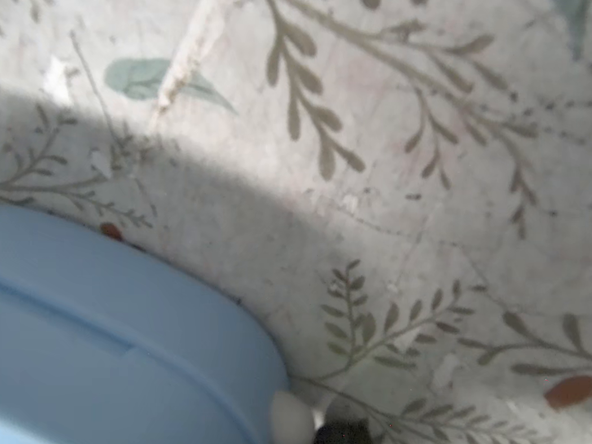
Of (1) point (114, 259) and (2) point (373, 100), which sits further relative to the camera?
(1) point (114, 259)

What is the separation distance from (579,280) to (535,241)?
11 mm

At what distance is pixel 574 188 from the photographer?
6.0cm

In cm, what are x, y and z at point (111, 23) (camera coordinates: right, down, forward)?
(-3.2, -3.3, 7.3)

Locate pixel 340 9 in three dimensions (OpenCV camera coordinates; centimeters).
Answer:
(0.7, -3.2, 6.1)

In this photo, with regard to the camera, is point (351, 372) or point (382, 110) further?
point (351, 372)

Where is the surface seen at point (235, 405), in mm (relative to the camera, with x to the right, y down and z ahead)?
(-11, 32, 73)

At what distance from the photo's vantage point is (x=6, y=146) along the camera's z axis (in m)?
0.09

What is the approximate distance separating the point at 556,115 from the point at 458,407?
62mm

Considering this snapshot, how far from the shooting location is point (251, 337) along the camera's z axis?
0.275 feet

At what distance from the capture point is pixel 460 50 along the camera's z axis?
0.06 m

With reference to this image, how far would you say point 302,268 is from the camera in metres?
0.08

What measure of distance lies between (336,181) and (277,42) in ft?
0.08

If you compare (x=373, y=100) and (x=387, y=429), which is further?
(x=387, y=429)

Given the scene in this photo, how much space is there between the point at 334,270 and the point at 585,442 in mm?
68

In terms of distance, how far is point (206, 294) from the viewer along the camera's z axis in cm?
8.5

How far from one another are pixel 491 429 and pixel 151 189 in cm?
9.1

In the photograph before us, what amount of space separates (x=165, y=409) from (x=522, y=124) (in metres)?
0.07

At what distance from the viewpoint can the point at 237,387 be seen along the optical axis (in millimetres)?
75

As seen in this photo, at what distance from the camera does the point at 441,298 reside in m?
0.07

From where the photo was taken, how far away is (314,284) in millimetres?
82
